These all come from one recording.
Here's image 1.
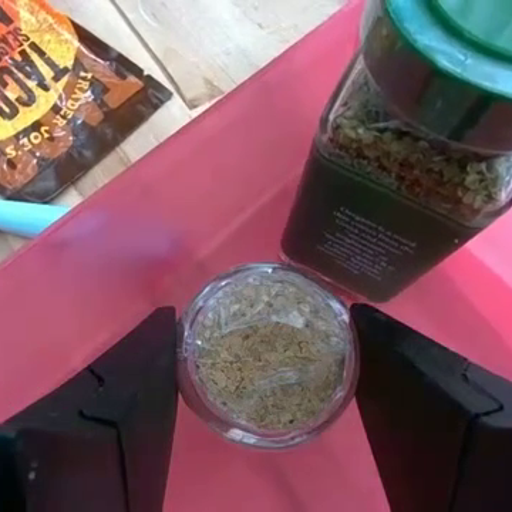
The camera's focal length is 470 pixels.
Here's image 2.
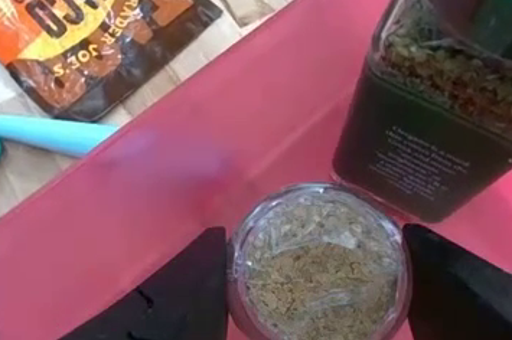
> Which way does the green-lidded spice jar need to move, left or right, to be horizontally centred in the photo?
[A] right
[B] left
B
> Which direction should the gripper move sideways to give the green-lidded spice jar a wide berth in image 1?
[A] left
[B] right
A
